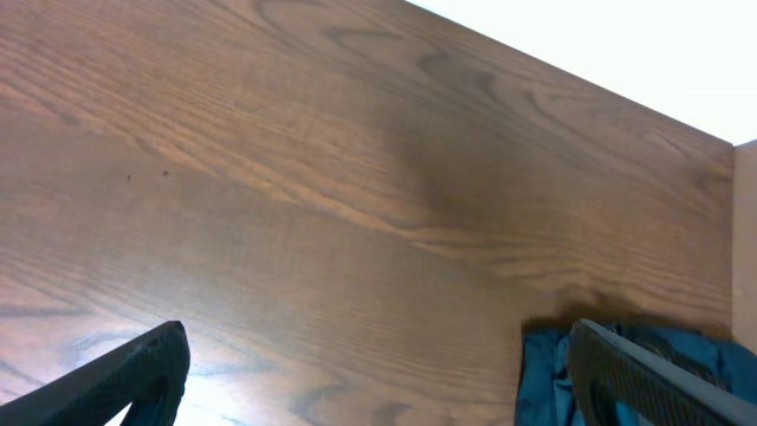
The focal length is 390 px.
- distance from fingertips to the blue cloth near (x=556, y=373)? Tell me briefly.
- Looks like 17.0 inches.
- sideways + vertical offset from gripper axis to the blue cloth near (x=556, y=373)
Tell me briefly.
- You'd move 8.2 inches to the right and 11.1 inches down.
